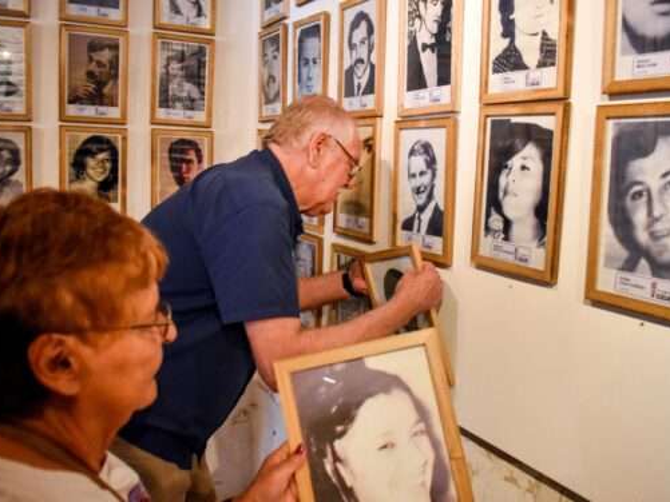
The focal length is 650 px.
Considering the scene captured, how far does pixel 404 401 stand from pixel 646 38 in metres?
0.72

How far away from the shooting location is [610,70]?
1.11 m

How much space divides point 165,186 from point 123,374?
185 centimetres

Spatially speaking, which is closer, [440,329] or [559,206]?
[559,206]

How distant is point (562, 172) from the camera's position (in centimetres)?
122

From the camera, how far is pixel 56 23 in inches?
92.2

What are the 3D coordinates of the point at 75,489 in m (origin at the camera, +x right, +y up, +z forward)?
(-0.28, -0.25, 0.70)

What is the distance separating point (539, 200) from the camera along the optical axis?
1.27 m

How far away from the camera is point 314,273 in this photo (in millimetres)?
2135

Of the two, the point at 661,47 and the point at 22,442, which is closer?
the point at 22,442

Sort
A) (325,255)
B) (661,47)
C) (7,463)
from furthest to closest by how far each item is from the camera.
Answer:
(325,255) → (661,47) → (7,463)

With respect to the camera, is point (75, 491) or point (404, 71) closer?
point (75, 491)

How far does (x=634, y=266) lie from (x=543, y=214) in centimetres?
22

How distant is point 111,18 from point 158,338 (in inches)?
75.4

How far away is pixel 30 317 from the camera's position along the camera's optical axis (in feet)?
2.27

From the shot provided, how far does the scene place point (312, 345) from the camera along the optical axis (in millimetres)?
1174

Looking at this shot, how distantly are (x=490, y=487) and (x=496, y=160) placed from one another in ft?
2.37

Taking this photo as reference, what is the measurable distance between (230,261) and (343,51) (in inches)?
38.1

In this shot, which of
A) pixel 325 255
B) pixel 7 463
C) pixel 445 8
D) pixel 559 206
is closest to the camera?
pixel 7 463

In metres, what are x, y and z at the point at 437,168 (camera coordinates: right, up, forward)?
(0.24, 0.19, 1.54)

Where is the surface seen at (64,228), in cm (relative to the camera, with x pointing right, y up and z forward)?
(-30, 2, 72)

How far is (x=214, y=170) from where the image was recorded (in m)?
1.34

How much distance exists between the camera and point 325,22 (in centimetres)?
198
